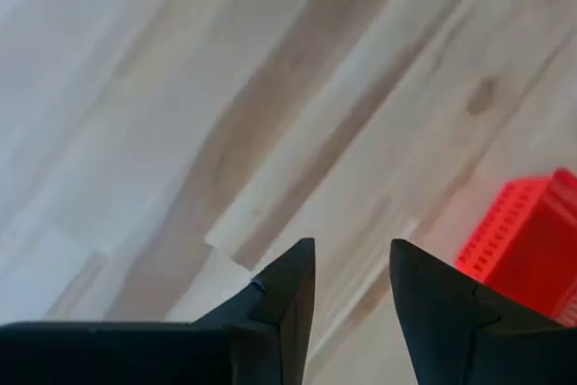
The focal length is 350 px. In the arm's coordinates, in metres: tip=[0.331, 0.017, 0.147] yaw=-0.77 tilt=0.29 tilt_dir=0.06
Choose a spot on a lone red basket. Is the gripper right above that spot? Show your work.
Lone red basket: pixel (565, 262)
Where the gripper would land: (299, 193)
Error right in the image ≈ 0.252 m
Error up in the image ≈ -0.075 m
Image right, in the arm's axes = (cos(yaw), sin(yaw)) = (cos(-0.77), sin(-0.77)) = (0.718, -0.696)
Image up, in the arm's axes = (-sin(yaw), cos(yaw)) = (0.696, 0.718)
Move = error right * image right + error up * image up = 0.252 * (0.718, -0.696) + (-0.075) * (0.696, 0.718) = (0.129, -0.229) m
Goal = tip + move = (0.331, 0.017) + (0.129, -0.229) = (0.460, -0.212) m
Length of the move = sqrt(0.129^2 + (-0.229)^2) = 0.263 m
Lined up (within 0.02 m)? 0.263 >= 0.02, so no
